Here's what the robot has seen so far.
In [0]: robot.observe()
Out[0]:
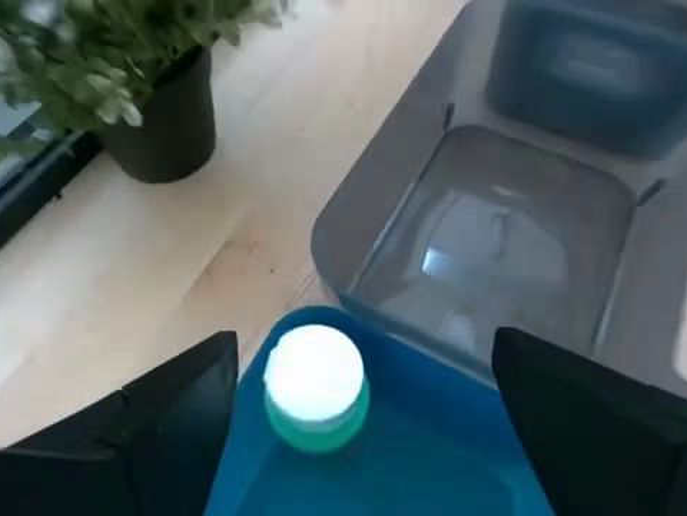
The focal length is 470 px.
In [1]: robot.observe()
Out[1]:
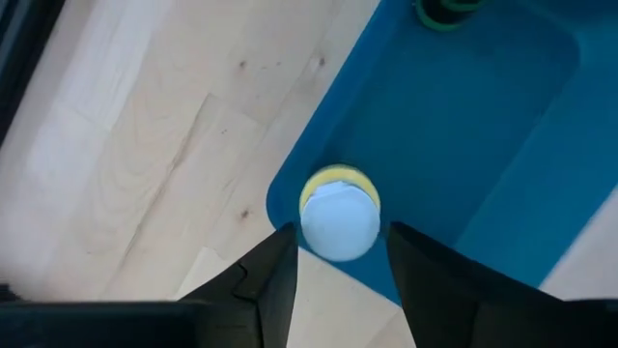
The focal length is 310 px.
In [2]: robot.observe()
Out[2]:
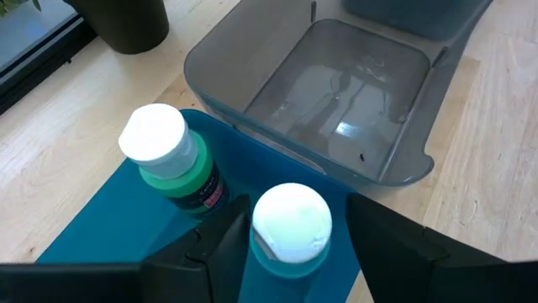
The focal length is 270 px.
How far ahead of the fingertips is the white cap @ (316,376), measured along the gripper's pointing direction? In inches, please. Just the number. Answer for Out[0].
0.4
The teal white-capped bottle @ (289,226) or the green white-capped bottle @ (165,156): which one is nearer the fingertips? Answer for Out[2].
teal white-capped bottle
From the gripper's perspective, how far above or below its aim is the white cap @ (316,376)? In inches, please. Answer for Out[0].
down by 0.6
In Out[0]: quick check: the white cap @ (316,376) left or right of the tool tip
left
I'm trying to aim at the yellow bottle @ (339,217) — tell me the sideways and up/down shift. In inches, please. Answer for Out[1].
left by 0.1 and up by 0.4
